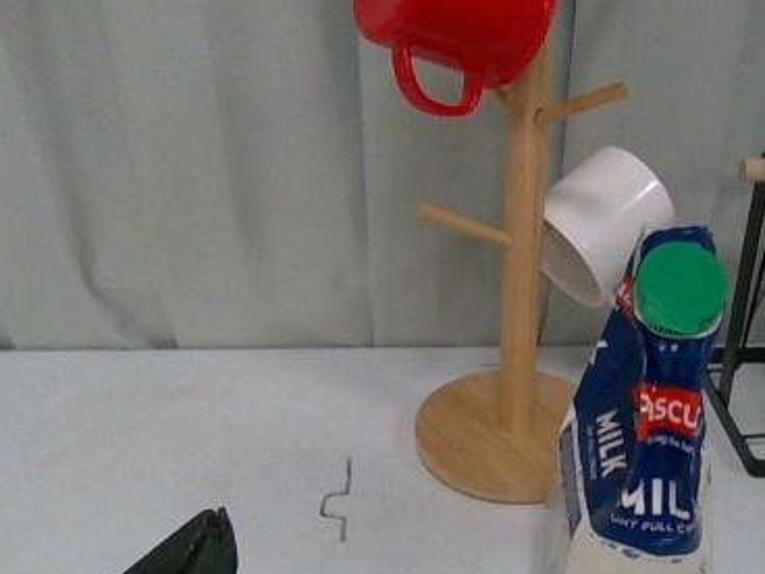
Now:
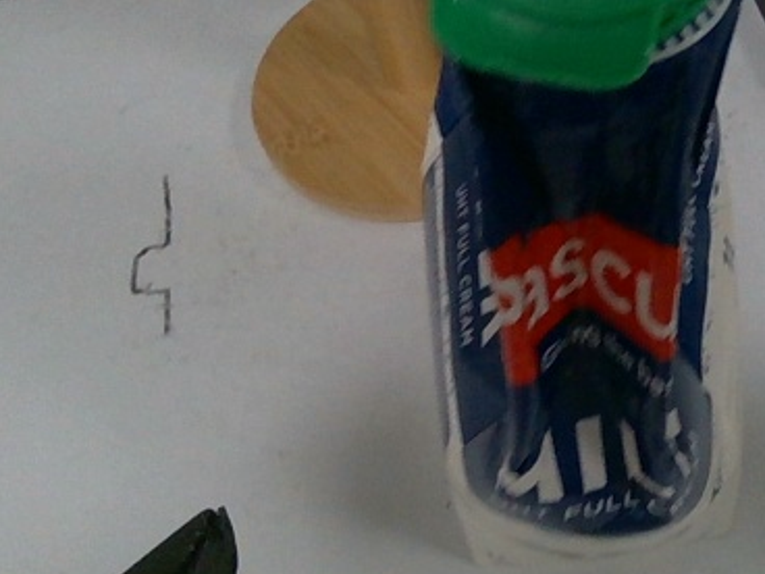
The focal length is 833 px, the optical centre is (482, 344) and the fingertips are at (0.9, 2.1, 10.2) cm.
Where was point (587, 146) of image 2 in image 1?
[673, 359]
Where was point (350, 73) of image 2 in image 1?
[478, 419]
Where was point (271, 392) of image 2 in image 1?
out of view
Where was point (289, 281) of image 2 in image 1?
[427, 524]
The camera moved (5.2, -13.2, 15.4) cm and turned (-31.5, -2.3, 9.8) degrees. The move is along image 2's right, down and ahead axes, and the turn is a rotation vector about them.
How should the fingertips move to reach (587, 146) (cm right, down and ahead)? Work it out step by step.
Same point in image 1: (673, 359)
Lens distortion: small
Without the rotation = (673, 359) rotated by (31.5, 2.3, -9.8) degrees = (701, -193)
Disparity in y = -193 - 146 = -339 px
Pixels from centre = -193 - 344 = -537 px
Depth = (focal length * move down - pixels from centre * move ahead) / disparity = (833 * (-13.2) - (-537) * 15.4) / (-339) = (-10995.6 - (-8269.8)) / (-339) = -2725.8 / (-339) = 8.0 cm
Right of the camera = (x - centre x) * depth / focal length = (587 - 482) * 8.0 / 833 = 1.0 cm
Down from the camera = (y - centre y) * depth / focal length = (146 - 344) * 8.0 / 833 = -1.9 cm
Offset = (right, down, depth) - fingertips = (1.0, -1.9, 8.0) - (0.9, 2.1, 10.2) = (0.1, -4.0, -2.2) cm
If I closed now, would that point be between the fingertips? no
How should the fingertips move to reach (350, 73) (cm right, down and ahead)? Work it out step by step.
Same point in image 1: (478, 419)
Lens distortion: small
Without the rotation = (478, 419) rotated by (31.5, 2.3, -9.8) degrees = (485, -70)
Disparity in y = -70 - 73 = -143 px
Pixels from centre = -70 - 344 = -414 px
Depth = (focal length * move down - pixels from centre * move ahead) / disparity = (833 * (-13.2) - (-414) * 15.4) / (-143) = (-10995.6 - (-6375.6)) / (-143) = -4620 / (-143) = 32.3 cm
Right of the camera = (x - centre x) * depth / focal length = (350 - 482) * 32.3 / 833 = -5.1 cm
Down from the camera = (y - centre y) * depth / focal length = (73 - 344) * 32.3 / 833 = -10.5 cm
Offset = (right, down, depth) - fingertips = (-5.1, -10.5, 32.3) - (0.9, 2.1, 10.2) = (-6.0, -12.6, 22.1) cm
If I closed now, would that point be between the fingertips? no
